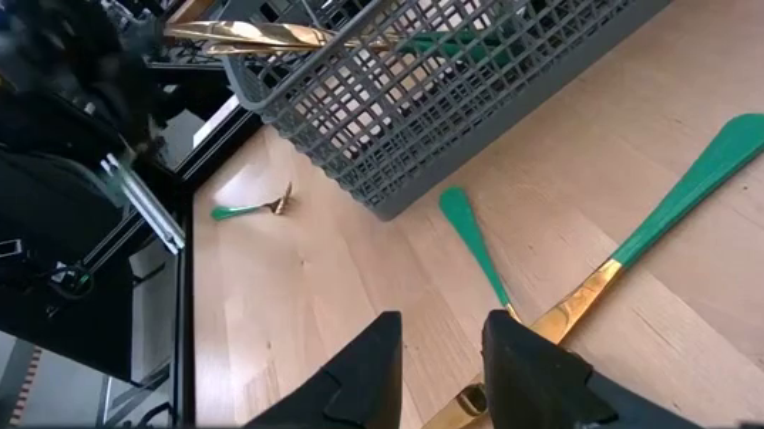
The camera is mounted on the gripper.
How far is the knife located at (746, 137) in front of your fingers, counting only the direction they point?
A) 0.136 metres
B) 0.096 metres

A

How far do the fingertips need to slide left or right to match up with the knife located at (746, 137)?
A) left 0.160 metres
B) right 0.160 metres

B

From the camera's perspective on the wrist, up or down to point at the knife located at (746, 137)?
A) down
B) up

B

